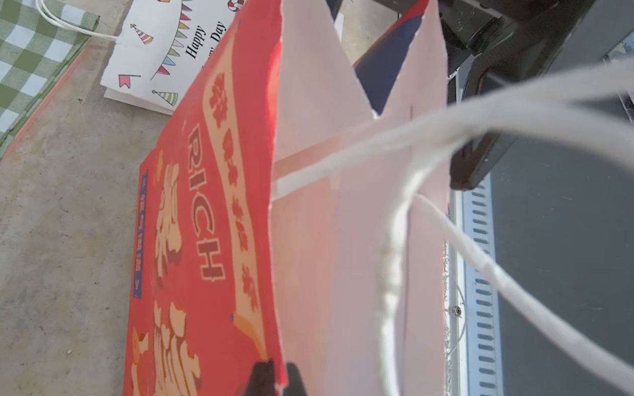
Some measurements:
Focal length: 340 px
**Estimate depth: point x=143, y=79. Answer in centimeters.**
Approx. 35.3 centimeters

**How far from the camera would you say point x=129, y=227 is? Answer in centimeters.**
Approx. 32.3 centimeters

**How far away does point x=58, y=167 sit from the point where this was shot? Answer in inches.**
Approx. 12.5 inches

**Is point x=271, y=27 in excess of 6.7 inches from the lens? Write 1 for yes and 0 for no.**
0

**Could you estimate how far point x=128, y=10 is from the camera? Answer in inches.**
Approx. 15.1 inches

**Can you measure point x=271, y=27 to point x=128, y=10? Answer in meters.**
Approx. 0.410 meters

